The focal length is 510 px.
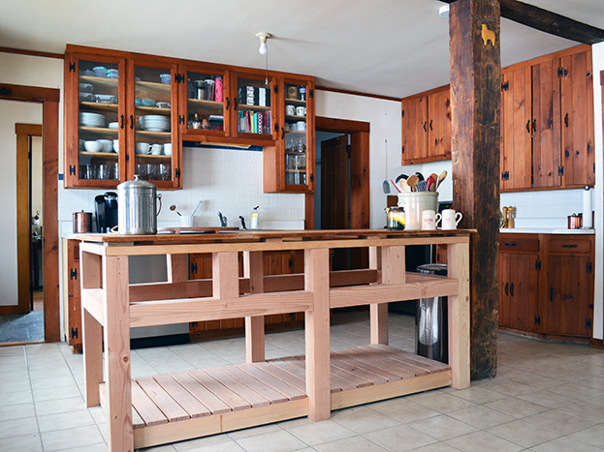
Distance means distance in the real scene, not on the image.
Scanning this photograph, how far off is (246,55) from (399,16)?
4.96 ft

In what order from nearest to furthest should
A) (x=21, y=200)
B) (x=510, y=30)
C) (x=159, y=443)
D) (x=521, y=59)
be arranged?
1. (x=159, y=443)
2. (x=510, y=30)
3. (x=521, y=59)
4. (x=21, y=200)

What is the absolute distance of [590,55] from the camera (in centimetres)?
417

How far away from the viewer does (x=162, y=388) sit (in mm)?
2573

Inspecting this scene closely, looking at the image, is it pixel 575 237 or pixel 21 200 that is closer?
pixel 575 237

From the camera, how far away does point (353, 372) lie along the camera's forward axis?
9.34 feet

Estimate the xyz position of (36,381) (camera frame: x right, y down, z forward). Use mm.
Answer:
(-1671, 982, 3239)

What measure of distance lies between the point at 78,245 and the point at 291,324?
2040 mm

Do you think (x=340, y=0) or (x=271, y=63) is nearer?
(x=340, y=0)

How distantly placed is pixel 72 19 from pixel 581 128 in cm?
413

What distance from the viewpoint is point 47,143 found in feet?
14.5

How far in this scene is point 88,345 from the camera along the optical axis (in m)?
2.64

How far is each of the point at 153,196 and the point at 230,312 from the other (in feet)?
2.00

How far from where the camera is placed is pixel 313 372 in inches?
95.2

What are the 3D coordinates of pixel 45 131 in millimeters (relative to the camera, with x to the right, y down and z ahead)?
(-2213, -819, 4436)

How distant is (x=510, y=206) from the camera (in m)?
5.15

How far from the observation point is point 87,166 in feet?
14.4

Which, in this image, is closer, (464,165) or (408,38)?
(464,165)

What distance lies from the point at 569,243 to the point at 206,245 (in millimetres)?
3241

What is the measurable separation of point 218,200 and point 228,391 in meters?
2.95

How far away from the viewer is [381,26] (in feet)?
13.1

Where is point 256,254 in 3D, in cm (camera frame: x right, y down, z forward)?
(-27, 17, 303)

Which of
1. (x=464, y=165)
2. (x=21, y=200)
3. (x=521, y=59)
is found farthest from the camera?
(x=21, y=200)
